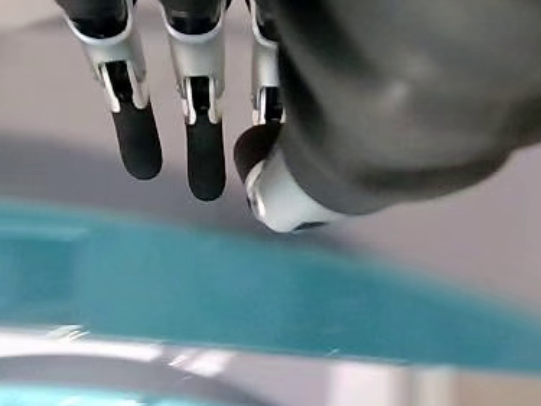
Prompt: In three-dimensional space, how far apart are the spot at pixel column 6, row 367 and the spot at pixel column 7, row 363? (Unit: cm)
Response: 0.3 centimeters

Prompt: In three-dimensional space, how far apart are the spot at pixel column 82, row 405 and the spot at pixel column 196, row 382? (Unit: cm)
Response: 7.6 centimeters

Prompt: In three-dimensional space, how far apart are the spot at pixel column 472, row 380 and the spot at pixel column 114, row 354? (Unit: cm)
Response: 24.4 centimeters

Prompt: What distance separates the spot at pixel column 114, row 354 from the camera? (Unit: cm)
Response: 28.2 centimeters

